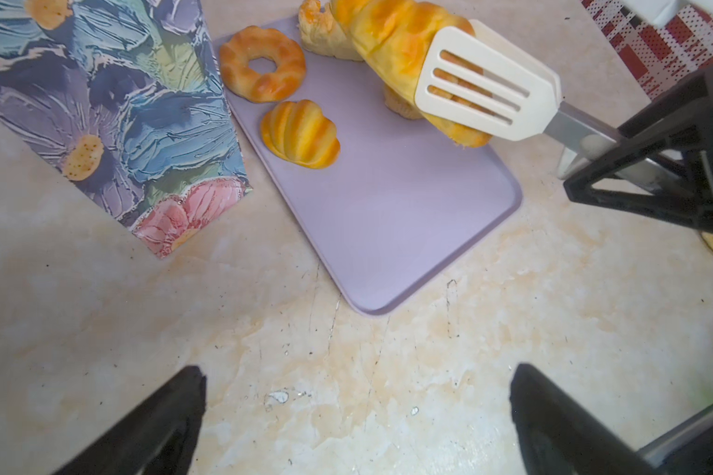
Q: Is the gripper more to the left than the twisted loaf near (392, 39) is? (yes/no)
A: yes
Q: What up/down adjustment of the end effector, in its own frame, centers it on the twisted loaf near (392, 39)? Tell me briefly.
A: Shift 86 mm up.
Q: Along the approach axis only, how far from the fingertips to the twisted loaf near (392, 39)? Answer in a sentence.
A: The twisted loaf near (392, 39) lies ahead of the gripper tips, along the gripper axis, by 174 mm.
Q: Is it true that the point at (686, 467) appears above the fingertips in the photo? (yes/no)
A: No.
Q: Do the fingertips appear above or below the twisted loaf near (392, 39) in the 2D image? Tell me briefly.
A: In the 2D image, the fingertips are below the twisted loaf near (392, 39).
